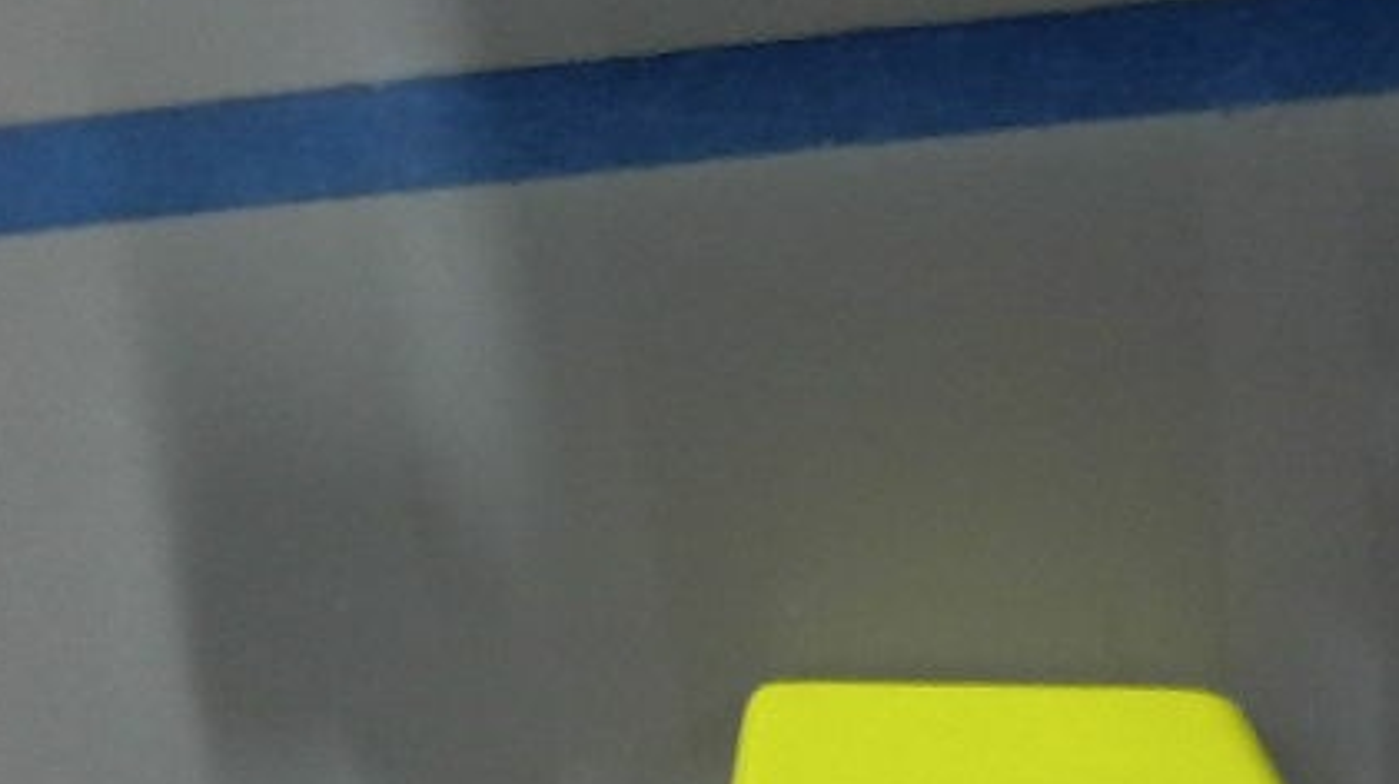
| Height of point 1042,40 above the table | 0 centimeters |
